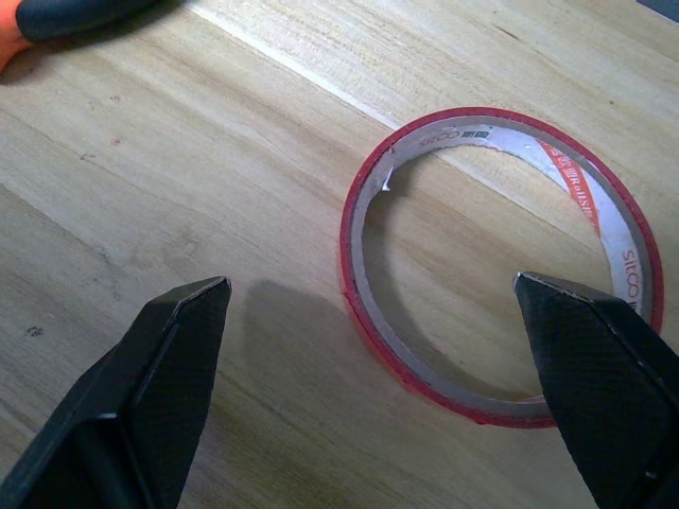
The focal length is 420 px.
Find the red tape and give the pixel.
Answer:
(467, 133)

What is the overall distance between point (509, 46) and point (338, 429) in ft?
0.471

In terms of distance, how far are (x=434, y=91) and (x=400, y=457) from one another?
0.114 meters

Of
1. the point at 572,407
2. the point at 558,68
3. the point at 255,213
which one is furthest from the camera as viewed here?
the point at 558,68

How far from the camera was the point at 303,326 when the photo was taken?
0.111 metres

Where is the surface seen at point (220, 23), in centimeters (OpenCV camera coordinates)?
(-3.9, -7.9, 14.2)

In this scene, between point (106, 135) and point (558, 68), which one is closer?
point (106, 135)

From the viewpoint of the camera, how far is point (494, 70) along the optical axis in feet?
0.483

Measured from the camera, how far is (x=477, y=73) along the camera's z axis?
146 mm

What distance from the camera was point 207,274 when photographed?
114 mm

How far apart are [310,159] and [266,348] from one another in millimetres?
58

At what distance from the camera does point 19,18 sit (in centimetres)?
11.9

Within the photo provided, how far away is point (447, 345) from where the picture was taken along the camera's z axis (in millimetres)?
113

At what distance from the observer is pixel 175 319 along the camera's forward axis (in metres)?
0.071

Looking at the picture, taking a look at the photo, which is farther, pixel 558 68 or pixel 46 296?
pixel 558 68

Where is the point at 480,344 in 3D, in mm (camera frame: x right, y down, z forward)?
(40, 25, 114)

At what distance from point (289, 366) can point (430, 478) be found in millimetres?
44

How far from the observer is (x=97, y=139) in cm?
12.5
